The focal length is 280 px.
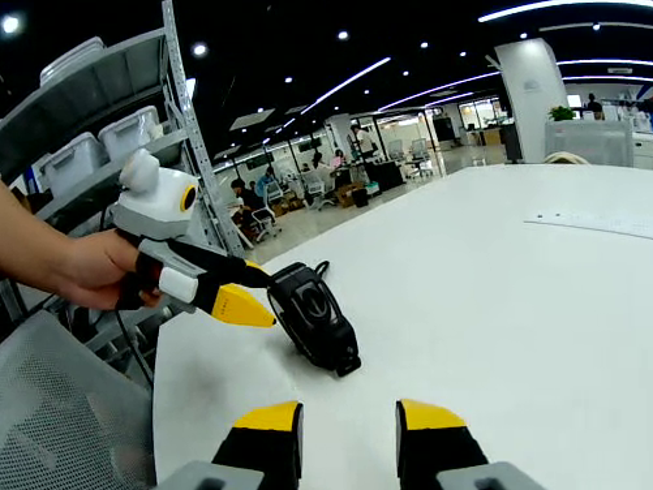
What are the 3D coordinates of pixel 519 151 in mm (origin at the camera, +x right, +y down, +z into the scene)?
(3408, -1804, 3905)

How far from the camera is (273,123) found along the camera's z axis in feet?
17.532

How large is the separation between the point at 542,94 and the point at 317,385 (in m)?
5.482

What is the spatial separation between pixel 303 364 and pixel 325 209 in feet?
15.806

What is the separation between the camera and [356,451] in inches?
5.45

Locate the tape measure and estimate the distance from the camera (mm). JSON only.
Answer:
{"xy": [314, 317], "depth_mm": 219}

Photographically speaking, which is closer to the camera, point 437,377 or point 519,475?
point 519,475

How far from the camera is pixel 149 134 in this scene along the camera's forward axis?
89.2 centimetres

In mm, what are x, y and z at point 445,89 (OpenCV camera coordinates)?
(2352, -3325, 4711)

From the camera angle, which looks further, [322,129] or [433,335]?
[322,129]

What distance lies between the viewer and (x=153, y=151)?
82.8 cm

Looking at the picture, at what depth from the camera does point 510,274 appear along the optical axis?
0.254m

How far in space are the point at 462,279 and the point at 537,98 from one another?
527.4 centimetres

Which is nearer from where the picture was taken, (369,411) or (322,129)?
(369,411)

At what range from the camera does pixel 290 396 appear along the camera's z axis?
0.207 metres

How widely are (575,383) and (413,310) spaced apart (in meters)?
0.175

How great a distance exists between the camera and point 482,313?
217 mm

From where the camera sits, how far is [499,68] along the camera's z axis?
140.51 inches
